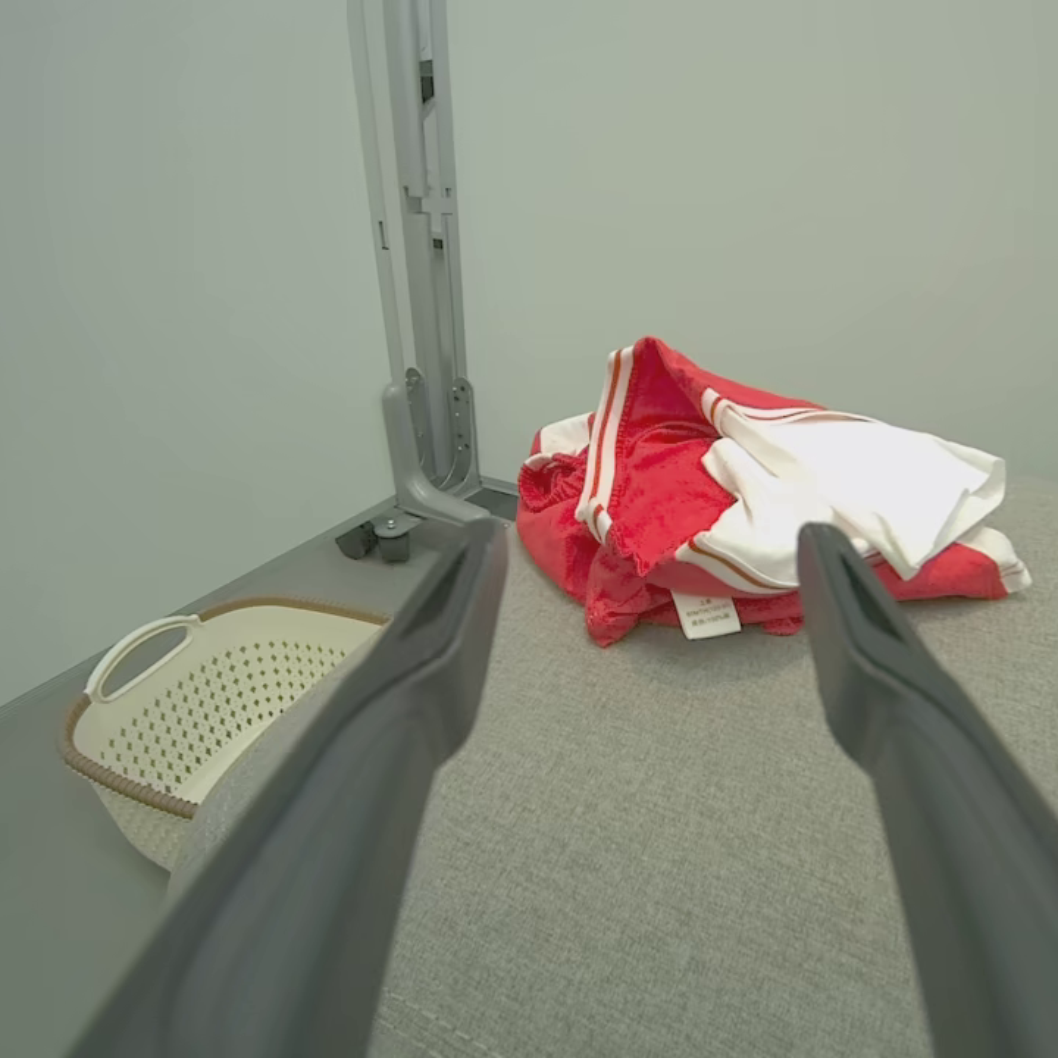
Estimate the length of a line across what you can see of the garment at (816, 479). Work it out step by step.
True size ≈ 27.1 cm
Edges: (520, 497), (1004, 469)
Size in pixels = √((1004 - 520)² + (497 - 469)²) = 485 px
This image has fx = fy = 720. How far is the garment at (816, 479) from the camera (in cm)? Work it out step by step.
Depth = focal length × true size / size in pixels = 720 × 27.1 / 485 = 40.2 cm
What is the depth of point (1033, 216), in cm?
71.0
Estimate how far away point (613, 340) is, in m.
0.961
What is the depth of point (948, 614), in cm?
35.3
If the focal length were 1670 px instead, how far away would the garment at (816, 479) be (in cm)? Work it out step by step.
Depth = focal length × true size / size in pixels = 1670 × 27.1 / 485 = 93.3 cm
